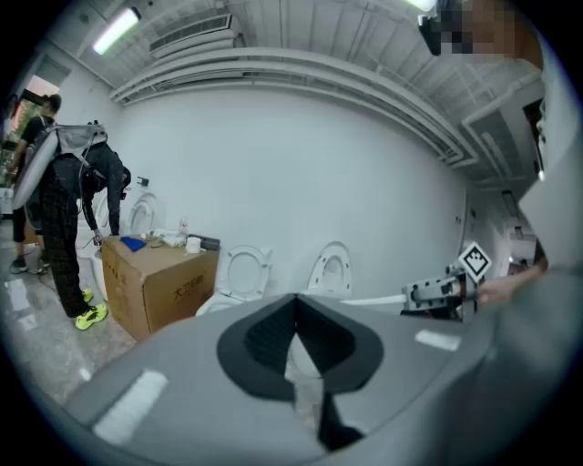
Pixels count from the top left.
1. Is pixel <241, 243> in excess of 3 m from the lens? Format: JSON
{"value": false}
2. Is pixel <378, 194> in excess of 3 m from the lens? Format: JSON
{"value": false}
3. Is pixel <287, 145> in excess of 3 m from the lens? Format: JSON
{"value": false}
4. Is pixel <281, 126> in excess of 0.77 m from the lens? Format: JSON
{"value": true}
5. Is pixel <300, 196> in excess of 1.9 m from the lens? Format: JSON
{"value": false}
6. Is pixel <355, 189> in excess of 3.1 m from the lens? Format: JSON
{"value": false}
